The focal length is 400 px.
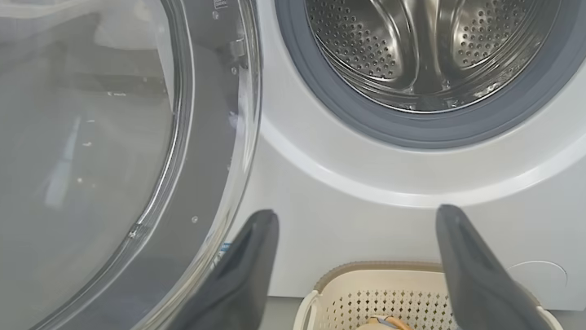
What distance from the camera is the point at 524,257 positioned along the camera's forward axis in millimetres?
507

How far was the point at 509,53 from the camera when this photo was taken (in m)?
0.399

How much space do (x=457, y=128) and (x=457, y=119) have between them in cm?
1.0

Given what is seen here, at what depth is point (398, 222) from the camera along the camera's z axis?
508 mm

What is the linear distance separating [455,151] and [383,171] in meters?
0.090

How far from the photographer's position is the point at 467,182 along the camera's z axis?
0.473 m

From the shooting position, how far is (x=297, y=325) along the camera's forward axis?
445 mm

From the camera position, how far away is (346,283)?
0.529m

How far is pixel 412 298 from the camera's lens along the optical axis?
1.762ft

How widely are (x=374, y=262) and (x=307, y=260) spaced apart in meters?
0.100

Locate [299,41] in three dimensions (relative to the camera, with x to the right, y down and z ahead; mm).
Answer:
(6, -125, 408)

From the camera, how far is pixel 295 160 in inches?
18.91

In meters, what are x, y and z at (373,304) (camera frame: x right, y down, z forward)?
(0.110, 0.191, 0.549)

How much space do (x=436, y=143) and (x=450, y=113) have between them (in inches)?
1.52

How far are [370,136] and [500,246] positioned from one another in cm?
23.5

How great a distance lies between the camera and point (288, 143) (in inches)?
18.90

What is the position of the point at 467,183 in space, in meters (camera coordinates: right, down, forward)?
(0.214, 0.024, 0.473)

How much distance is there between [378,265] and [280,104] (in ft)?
0.801
